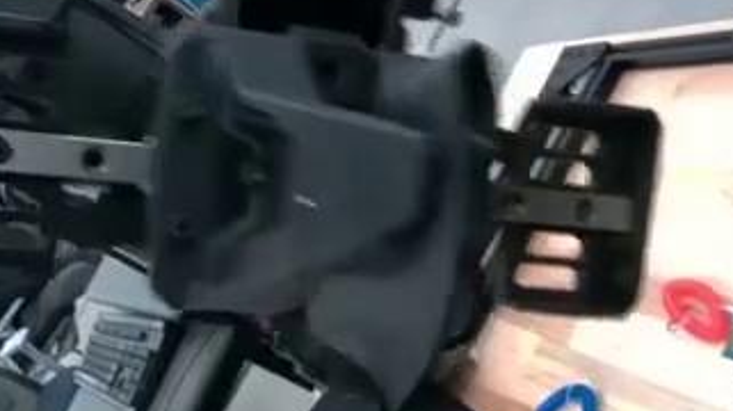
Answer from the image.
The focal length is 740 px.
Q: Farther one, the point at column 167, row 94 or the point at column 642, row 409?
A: point at column 642, row 409
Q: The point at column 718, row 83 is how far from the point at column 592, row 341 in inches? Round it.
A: 9
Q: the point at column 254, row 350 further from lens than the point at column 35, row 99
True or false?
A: true
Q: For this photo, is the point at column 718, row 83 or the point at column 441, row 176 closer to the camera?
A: point at column 441, row 176
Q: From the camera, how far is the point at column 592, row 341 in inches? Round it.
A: 23
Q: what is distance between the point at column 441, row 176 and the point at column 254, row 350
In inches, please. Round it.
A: 38
